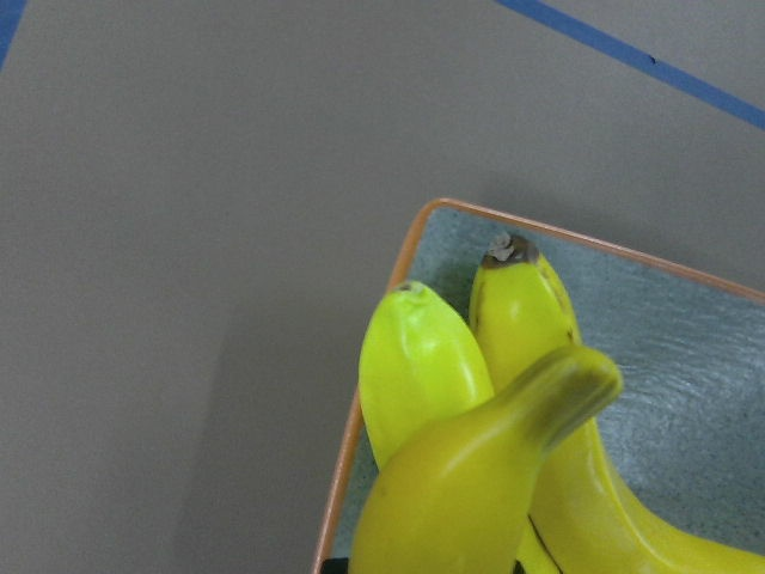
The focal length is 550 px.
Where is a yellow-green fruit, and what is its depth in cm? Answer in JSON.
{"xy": [423, 373], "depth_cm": 14.9}
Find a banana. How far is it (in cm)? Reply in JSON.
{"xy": [445, 511], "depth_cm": 12.1}
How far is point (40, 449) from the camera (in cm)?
20.7
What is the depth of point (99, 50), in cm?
21.5
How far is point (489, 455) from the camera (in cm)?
12.7
